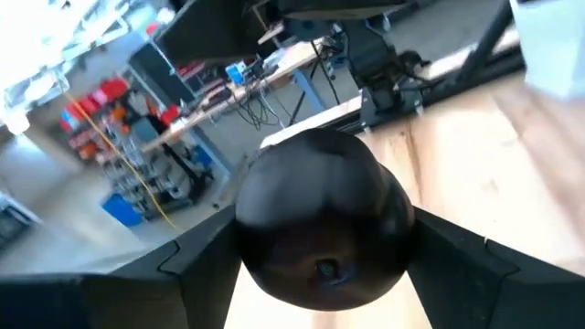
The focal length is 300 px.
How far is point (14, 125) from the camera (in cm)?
410.4
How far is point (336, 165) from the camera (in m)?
0.089
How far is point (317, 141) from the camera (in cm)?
9.6
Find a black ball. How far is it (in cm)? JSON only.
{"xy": [325, 213], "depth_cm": 8.5}
